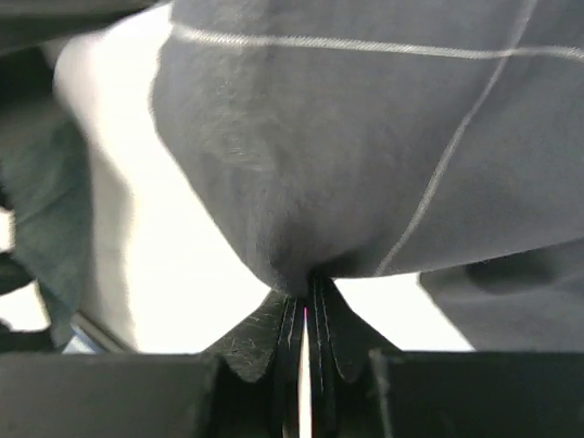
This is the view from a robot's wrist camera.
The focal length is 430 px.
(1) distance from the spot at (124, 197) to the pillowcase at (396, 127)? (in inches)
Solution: 9.2 in
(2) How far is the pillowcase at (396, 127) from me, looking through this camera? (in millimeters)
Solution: 151 mm
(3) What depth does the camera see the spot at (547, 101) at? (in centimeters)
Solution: 13.9 cm
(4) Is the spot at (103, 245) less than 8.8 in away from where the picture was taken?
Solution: Nope
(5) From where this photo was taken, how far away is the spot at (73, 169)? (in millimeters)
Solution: 316 mm
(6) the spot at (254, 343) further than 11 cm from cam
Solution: Nope
